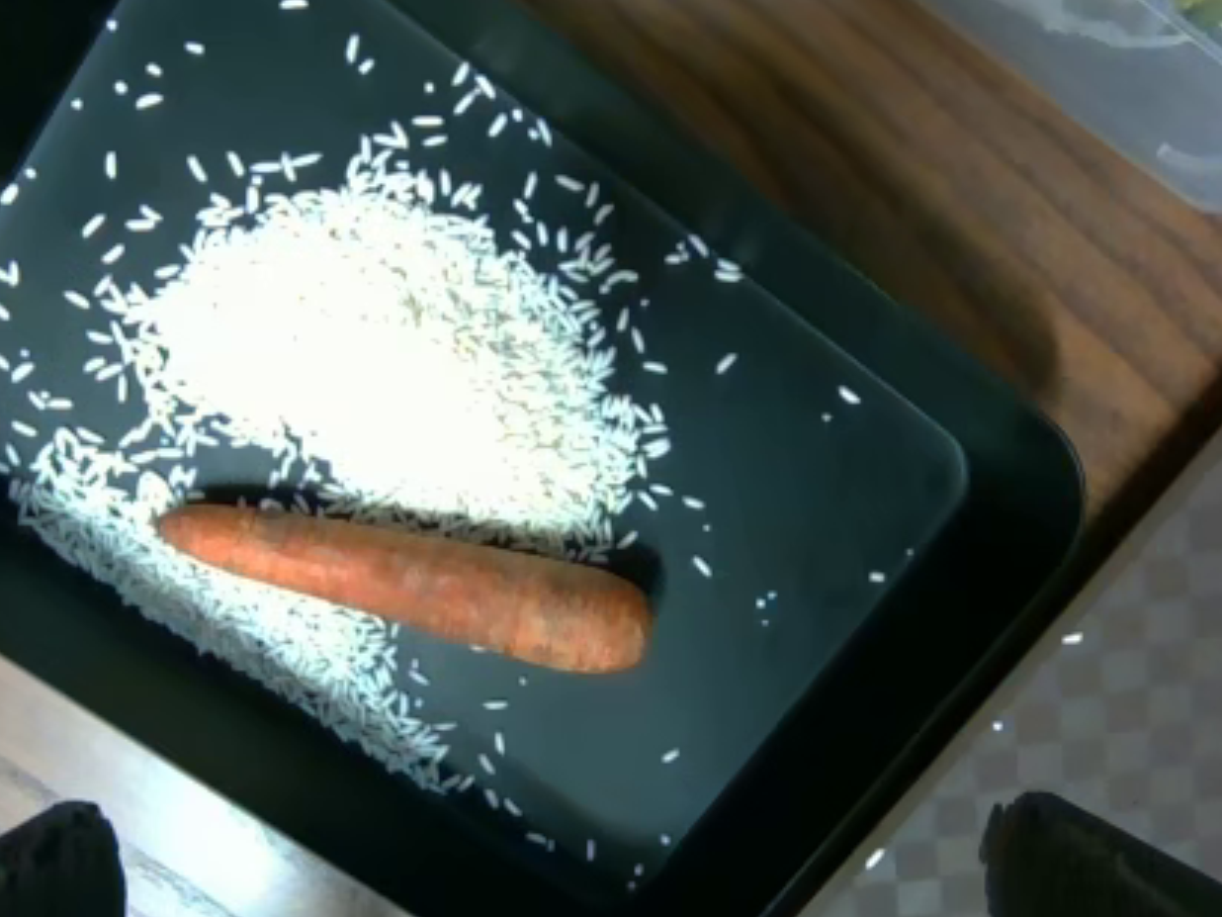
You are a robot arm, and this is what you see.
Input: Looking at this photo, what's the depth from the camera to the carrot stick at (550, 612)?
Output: 9.5 in from the camera.
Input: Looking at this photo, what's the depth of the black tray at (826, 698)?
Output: 10.4 in from the camera.
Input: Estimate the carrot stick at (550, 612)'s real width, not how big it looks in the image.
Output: Roughly 0.9 in.
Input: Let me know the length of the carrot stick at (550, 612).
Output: Somewhere around 5.0 in.
